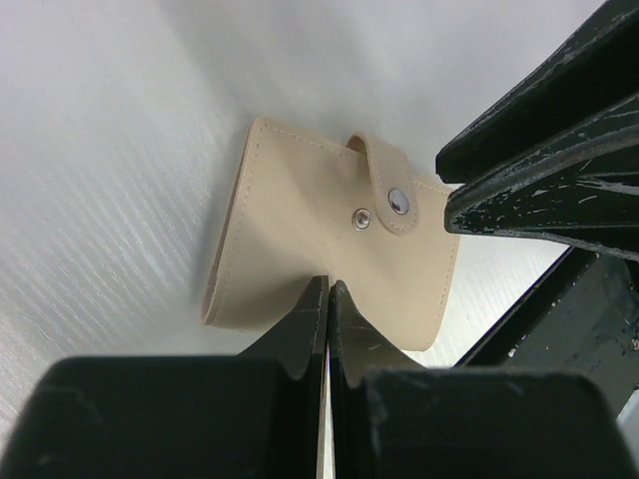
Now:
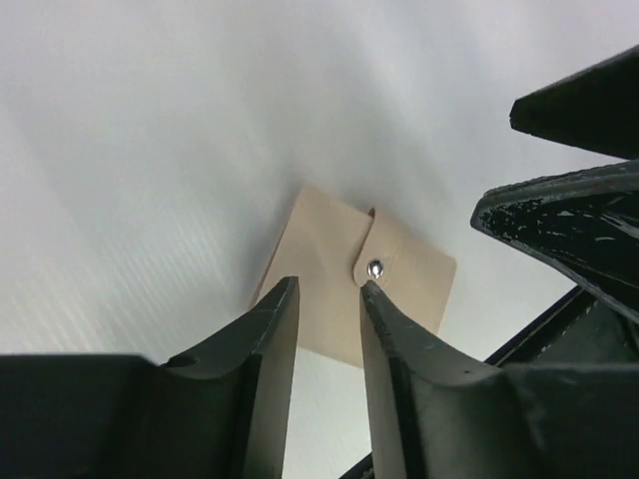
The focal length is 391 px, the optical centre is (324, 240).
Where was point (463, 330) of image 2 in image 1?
[469, 291]
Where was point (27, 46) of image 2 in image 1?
out of view
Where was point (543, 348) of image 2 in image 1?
[553, 301]
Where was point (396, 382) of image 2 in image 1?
on the gripper
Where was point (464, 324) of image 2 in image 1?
[470, 284]
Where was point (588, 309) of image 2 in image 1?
[597, 256]
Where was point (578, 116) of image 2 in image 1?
moved
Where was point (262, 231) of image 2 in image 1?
[203, 183]
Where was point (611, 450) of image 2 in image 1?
on the gripper
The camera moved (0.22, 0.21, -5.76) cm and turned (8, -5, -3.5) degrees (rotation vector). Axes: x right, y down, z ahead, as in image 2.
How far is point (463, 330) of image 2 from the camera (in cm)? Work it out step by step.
Match in image 1: (469, 291)
Lens distortion: small
Corrected for the turn = (469, 291) rotated by (-8, 5, 3.5) degrees = (509, 362)
Shift in x = 509 - 463 = 46 px
Pixels from centre = 509 - 324 = 185 px
Depth = (focal length · move right - pixels from centre · move ahead) / shift = (391 · 0.22 - 185 · (-5.76)) / 46 = (86.02 - (-1065.6)) / 46 = 1151.62 / 46 = 25.0 cm
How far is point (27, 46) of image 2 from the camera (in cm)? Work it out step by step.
Match in image 1: out of view, so can't triangulate
Estimated depth ≈ 16.4 cm
